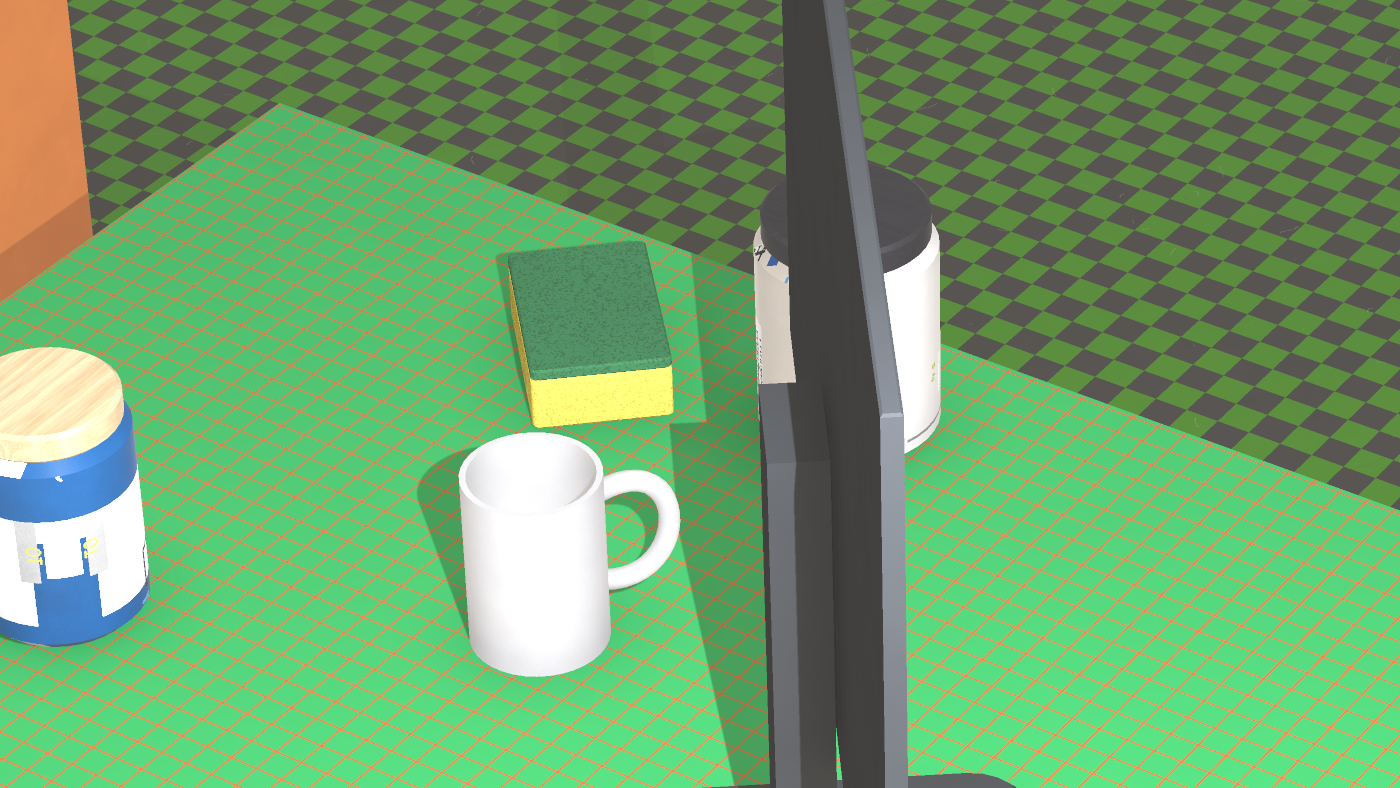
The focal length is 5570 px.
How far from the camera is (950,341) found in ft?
13.34

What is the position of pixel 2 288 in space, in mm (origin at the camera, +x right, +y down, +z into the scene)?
(-383, -58, 3063)

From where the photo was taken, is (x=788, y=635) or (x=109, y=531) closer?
(x=788, y=635)

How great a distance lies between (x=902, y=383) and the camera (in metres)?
2.64

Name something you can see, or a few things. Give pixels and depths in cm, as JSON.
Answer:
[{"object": "sponge", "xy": [590, 334], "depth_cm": 270.0}, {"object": "jar", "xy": [67, 500], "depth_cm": 251.3}]

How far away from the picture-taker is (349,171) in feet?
9.49

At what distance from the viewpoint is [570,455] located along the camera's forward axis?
8.316ft

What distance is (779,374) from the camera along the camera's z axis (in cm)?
264.2

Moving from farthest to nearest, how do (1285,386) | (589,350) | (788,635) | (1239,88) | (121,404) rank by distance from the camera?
1. (1239,88)
2. (1285,386)
3. (589,350)
4. (121,404)
5. (788,635)

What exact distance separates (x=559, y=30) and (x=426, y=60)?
112 millimetres

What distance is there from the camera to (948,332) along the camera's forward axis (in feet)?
13.37

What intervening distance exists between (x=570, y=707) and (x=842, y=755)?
290 mm

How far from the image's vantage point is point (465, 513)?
250.7cm

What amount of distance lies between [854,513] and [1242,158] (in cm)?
224.1

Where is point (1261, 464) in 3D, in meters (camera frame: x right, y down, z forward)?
(0.267, 0.034, 2.654)

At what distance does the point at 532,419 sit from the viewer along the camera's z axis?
2.69 m

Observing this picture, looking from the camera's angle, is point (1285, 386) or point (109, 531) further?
point (1285, 386)

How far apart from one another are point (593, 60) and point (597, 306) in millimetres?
1698
